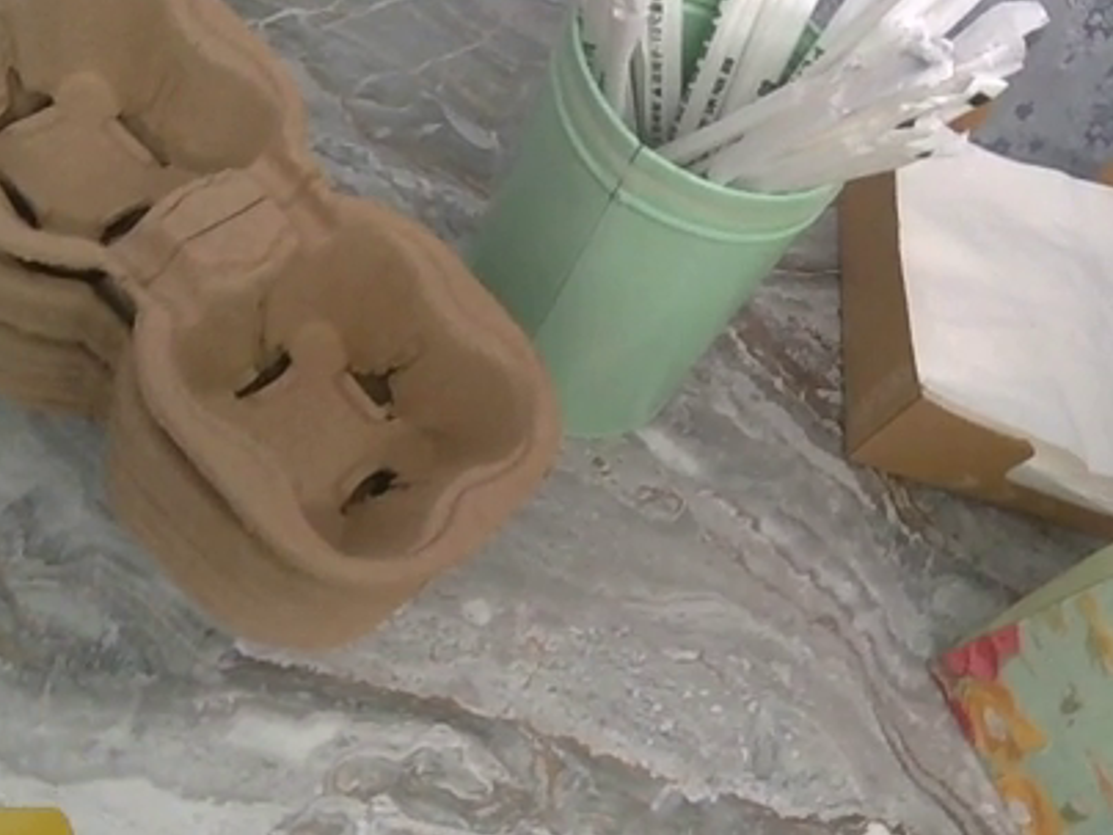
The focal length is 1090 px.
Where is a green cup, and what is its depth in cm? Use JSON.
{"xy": [618, 254], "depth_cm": 35.2}
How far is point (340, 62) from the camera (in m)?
0.501
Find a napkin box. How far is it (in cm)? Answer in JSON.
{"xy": [905, 434], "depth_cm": 47.2}
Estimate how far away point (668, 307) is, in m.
0.373
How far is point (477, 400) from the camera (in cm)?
33.4
